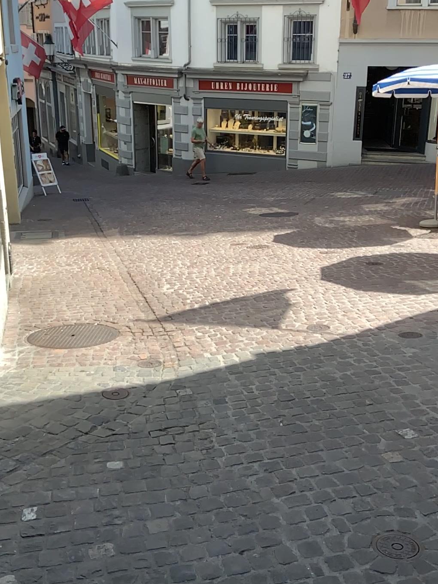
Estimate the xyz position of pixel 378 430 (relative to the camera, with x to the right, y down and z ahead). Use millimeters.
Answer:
(827, 718, 3599)

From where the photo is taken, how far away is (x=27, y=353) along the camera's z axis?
4719 millimetres

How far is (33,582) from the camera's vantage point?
2539 mm

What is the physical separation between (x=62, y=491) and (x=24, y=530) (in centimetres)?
30

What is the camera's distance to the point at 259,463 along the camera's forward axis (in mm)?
3337

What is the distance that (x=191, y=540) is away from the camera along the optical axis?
2758mm

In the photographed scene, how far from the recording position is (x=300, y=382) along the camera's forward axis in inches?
169

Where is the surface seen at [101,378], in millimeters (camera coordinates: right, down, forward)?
(-746, 551, 4406)

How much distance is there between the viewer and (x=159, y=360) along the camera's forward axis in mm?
4757

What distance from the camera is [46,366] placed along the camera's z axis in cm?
455

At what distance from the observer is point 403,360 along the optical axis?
4566 mm

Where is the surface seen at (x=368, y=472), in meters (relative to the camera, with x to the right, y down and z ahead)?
(0.69, 0.83, 3.19)

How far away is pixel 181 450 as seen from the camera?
3.49 m
